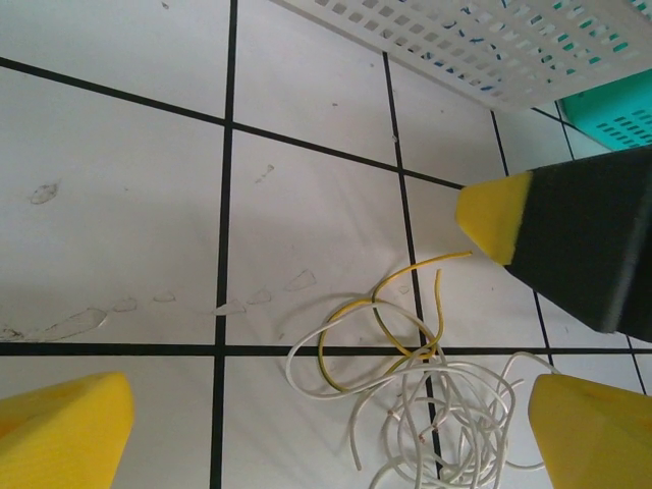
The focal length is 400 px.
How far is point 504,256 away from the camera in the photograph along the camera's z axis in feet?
0.465

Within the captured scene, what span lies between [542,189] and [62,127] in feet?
0.555

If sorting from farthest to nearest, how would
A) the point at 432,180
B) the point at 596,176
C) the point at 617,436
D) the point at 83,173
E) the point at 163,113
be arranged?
the point at 432,180
the point at 163,113
the point at 83,173
the point at 596,176
the point at 617,436

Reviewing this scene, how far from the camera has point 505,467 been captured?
19.7cm

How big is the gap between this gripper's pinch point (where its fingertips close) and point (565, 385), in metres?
0.050

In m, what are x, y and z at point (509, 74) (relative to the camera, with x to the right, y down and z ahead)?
(0.117, -0.108, 0.251)

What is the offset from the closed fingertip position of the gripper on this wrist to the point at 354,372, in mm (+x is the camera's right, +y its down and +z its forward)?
(11, 20, 79)

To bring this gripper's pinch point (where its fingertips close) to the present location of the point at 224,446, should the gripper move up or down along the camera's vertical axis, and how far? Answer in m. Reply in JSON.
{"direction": "down", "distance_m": 0.035}

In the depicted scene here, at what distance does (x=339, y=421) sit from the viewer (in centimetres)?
16.2

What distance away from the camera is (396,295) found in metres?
0.198

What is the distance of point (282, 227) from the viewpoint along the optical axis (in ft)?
0.587

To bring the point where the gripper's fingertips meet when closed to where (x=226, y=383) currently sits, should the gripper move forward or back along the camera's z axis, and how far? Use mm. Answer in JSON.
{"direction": "forward", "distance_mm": 52}

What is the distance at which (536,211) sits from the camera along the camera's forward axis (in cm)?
13.2

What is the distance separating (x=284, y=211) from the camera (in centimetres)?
18.2

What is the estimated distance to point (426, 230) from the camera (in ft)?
0.733

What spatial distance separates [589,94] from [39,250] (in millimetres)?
404

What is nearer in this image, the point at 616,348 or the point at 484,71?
the point at 484,71

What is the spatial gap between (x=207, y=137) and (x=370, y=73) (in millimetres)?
120

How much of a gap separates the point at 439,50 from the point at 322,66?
72 millimetres

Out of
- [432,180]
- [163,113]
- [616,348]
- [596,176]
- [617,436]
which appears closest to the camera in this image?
[617,436]

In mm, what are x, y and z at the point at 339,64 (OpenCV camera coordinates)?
(9, -106, 233)

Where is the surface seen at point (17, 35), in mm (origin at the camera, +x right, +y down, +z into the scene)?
(-114, -79, 149)

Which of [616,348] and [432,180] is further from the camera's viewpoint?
[616,348]

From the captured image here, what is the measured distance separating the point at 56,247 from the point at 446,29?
0.215 m

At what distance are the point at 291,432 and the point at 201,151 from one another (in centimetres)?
11.9

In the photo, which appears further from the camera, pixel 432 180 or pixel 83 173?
pixel 432 180

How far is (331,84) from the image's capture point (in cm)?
22.5
